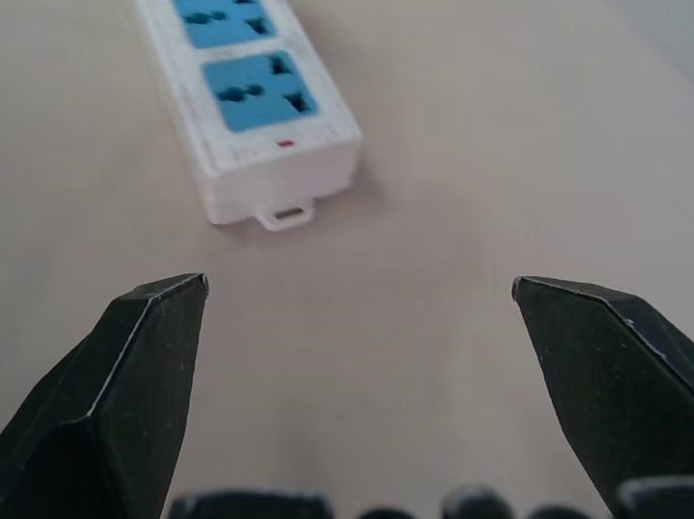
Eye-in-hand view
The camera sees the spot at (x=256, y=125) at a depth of 17.0 cm.
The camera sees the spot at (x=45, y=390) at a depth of 6.0 cm.
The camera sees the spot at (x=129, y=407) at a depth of 6.5 cm.
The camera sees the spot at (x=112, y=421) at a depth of 6.0 cm.
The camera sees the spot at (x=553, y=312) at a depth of 9.2 cm.
